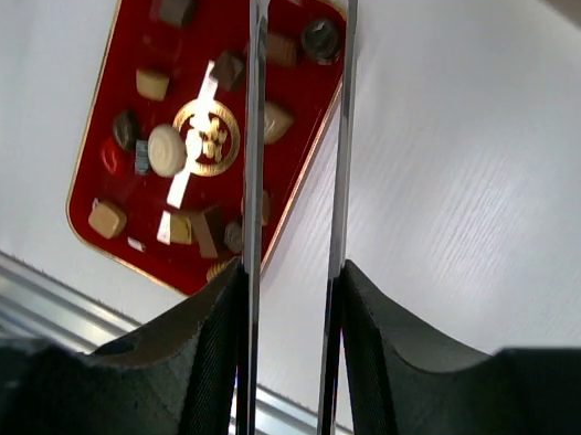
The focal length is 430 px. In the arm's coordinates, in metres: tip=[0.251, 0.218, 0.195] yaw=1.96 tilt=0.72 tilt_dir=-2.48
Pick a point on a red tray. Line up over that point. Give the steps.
Red tray: pixel (141, 43)
Where the gripper would land: (349, 196)
Offset right in the image ~ -0.154 m
Offset up in the image ~ 0.110 m
Image right, in the arm's axes = (cos(yaw), sin(yaw)) = (cos(1.96), sin(1.96)) = (-0.379, 0.925)
Image up, in the arm's axes = (-sin(yaw), cos(yaw)) = (-0.925, -0.379)
Move = offset right * image right + offset up * image up = -0.154 * (-0.379, 0.925) + 0.110 * (-0.925, -0.379) = (-0.043, -0.184) m
Target = tip + move = (0.251, 0.218) + (-0.043, -0.184) = (0.208, 0.034) m
Distance to move = sqrt((-0.043)**2 + (-0.184)**2) = 0.189 m
Lined up to begin with (within 0.02 m)? 0.189 >= 0.02, so no
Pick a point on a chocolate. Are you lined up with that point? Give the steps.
Chocolate: pixel (228, 71)
Where the gripper would land: (349, 196)
Offset right in the image ~ -0.082 m
Offset up in the image ~ 0.087 m
Image right, in the arm's axes = (cos(yaw), sin(yaw)) = (cos(1.96), sin(1.96)) = (-0.379, 0.925)
Image up, in the arm's axes = (-sin(yaw), cos(yaw)) = (-0.925, -0.379)
Move = offset right * image right + offset up * image up = -0.082 * (-0.379, 0.925) + 0.087 * (-0.925, -0.379) = (-0.049, -0.109) m
Target = tip + move = (0.251, 0.218) + (-0.049, -0.109) = (0.202, 0.109) m
Distance to move = sqrt((-0.049)**2 + (-0.109)**2) = 0.120 m
Lined up (within 0.02 m)? 0.120 >= 0.02, so no
